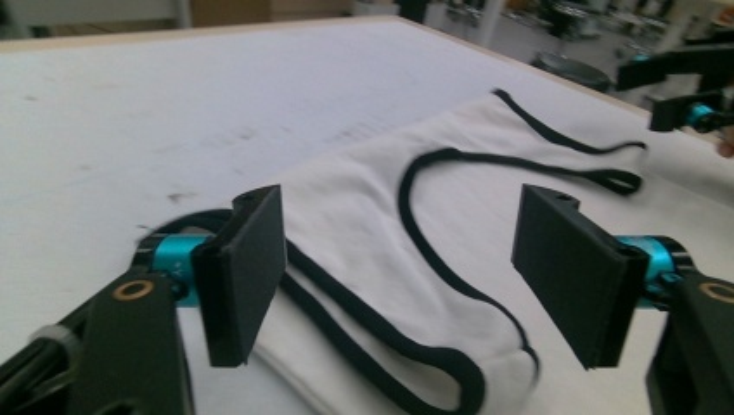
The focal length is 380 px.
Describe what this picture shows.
A robot gripper's two black jaws with blue parts are held over a pale cloth item with black trim lying on a white table, with a cluttered room in the background.

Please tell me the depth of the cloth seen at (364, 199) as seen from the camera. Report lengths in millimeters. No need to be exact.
233 millimeters

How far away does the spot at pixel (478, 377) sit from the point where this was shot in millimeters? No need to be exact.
145 millimeters

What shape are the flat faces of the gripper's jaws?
They are roughly rectangular.

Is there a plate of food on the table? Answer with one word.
No

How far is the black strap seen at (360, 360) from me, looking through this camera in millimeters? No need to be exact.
148 millimeters

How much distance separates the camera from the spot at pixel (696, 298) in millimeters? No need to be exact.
63 millimeters

